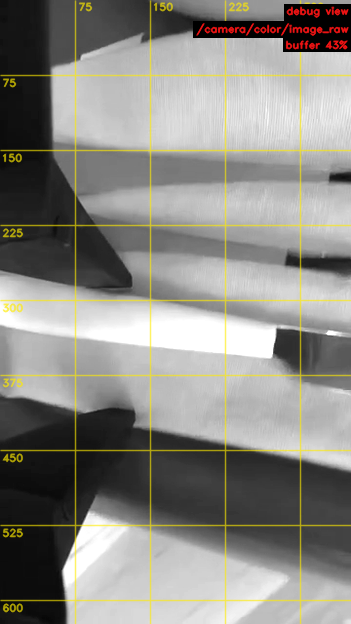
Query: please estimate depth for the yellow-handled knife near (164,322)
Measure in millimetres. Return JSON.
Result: {"result_mm": 98}
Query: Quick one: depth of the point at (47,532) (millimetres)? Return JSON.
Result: {"result_mm": 51}
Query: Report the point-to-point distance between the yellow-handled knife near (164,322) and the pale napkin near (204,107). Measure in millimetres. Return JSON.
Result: {"result_mm": 66}
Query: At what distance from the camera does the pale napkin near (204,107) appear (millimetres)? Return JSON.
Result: {"result_mm": 94}
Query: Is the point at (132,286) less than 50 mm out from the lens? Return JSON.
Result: {"result": false}
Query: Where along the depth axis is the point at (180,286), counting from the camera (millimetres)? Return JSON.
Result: {"result_mm": 102}
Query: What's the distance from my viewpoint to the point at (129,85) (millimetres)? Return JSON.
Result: {"result_mm": 100}
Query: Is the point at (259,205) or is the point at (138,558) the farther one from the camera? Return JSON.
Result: {"result": "point at (138,558)"}
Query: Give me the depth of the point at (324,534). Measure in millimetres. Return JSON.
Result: {"result_mm": 80}
